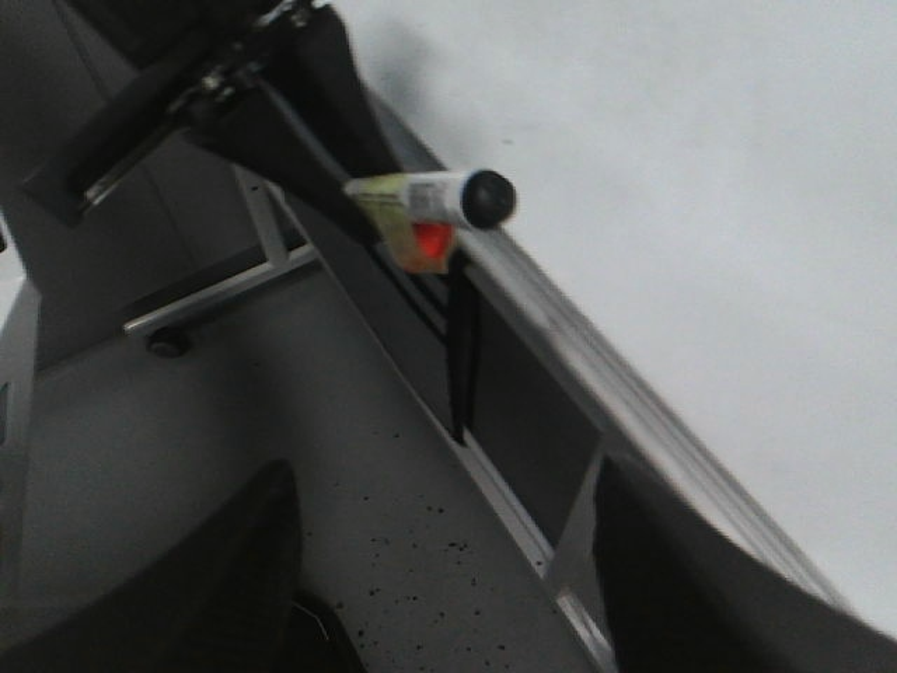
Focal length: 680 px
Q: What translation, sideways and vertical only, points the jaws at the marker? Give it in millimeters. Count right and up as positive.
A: (-11, 29)
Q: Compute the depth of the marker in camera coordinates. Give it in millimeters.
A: 211
